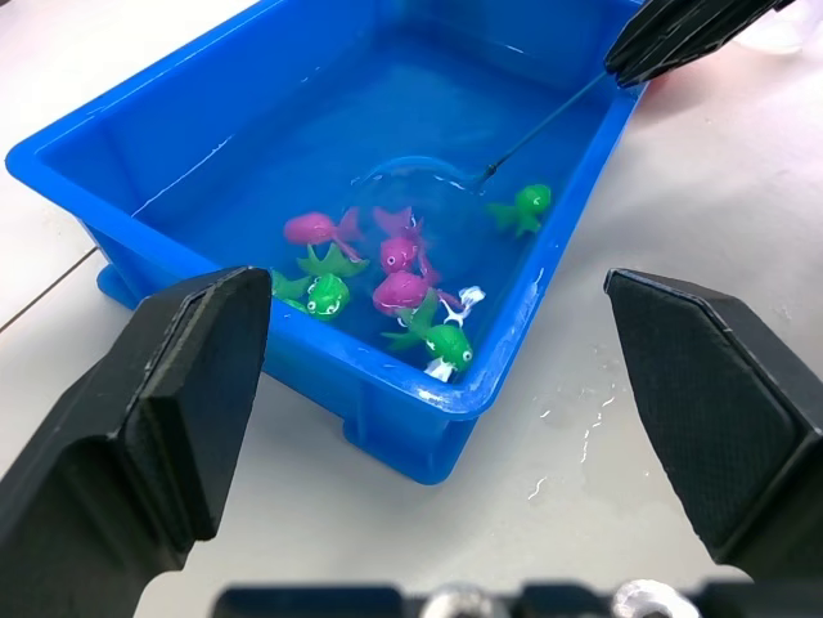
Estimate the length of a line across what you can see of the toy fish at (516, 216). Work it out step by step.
Physical size ≈ 2.9 cm
Endpoints: (498, 225), (549, 201)
Apparent size = √((549 − 498)² + (225 − 201)²) = 56 px
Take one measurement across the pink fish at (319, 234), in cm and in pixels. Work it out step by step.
Physical size ≈ 3.7 cm
Endpoints: (284, 234), (361, 234)
Apparent size = 361 − 284 = 77 px
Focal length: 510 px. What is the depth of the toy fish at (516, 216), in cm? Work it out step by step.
Depth = focal length × physical size / apparent size = 510 × 2.9 / 56 = 26.4 cm
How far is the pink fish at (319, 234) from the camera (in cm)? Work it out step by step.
Depth = focal length × physical size / apparent size = 510 × 3.7 / 77 = 24.5 cm
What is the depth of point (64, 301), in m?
0.243
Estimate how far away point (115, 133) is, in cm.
20.7
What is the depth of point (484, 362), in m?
0.159
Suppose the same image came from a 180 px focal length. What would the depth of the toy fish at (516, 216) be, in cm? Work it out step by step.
Depth = focal length × physical size / apparent size = 180 × 2.9 / 56 = 9.3 cm
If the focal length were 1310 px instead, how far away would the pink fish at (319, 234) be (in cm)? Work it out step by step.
Depth = focal length × physical size / apparent size = 1310 × 3.7 / 77 = 62.9 cm
